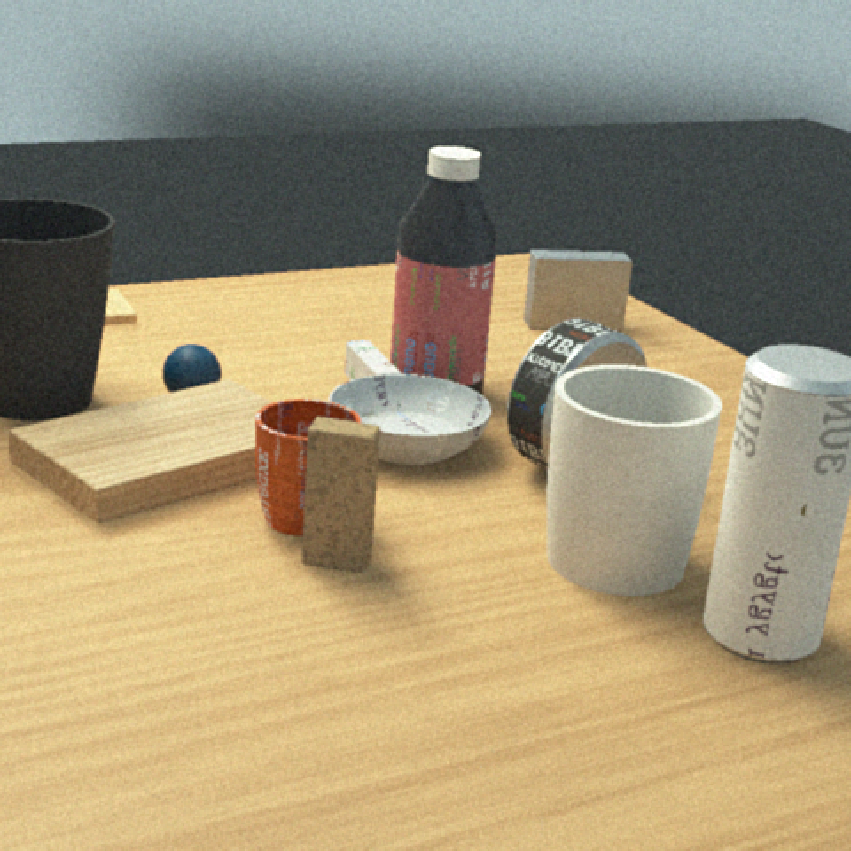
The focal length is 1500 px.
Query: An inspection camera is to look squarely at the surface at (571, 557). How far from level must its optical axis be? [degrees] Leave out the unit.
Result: 7
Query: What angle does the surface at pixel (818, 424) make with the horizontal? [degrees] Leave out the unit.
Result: 90
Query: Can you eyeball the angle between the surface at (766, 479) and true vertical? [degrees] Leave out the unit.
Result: 0
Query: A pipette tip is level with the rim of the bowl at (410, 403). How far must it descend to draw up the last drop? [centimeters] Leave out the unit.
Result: 2.0
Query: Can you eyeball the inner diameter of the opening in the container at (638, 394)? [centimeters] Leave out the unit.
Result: 7.1
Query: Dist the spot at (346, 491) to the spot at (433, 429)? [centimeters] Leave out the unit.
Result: 17.5
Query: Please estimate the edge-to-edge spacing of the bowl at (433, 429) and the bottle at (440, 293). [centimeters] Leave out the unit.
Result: 1.3
